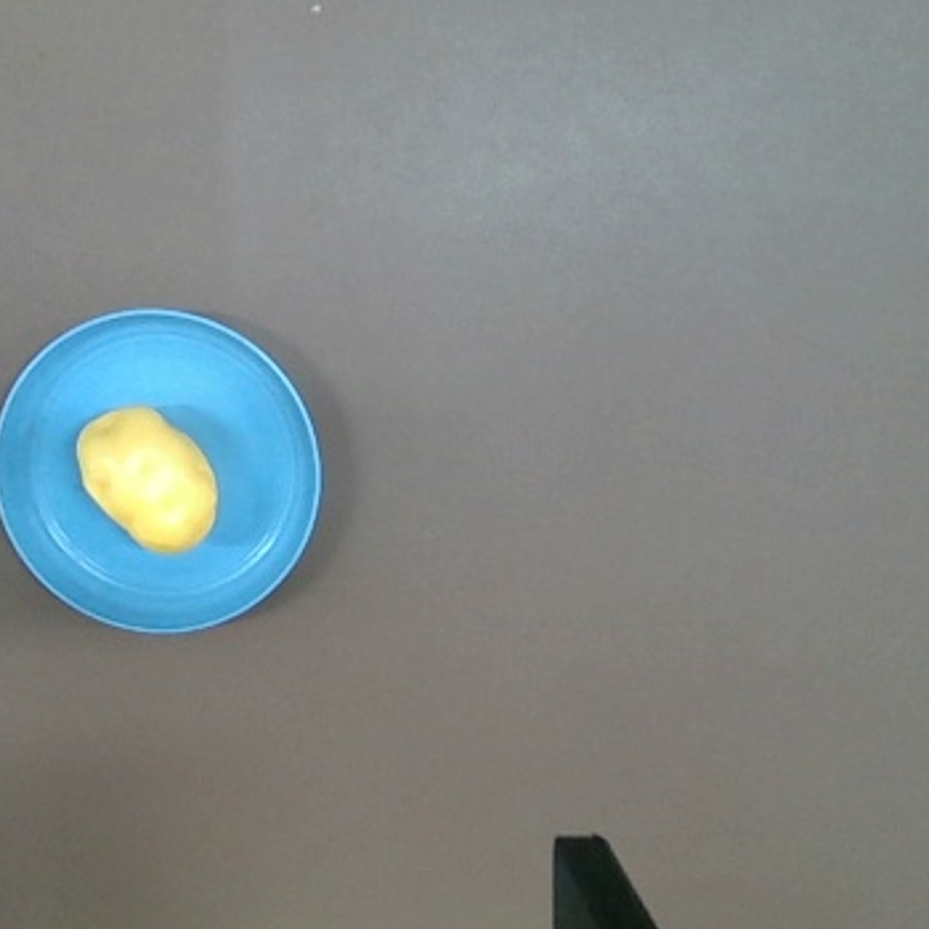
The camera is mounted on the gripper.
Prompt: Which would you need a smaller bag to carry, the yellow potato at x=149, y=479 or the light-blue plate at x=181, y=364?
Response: the yellow potato

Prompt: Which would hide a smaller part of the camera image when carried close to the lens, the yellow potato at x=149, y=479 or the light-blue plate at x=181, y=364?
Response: the yellow potato

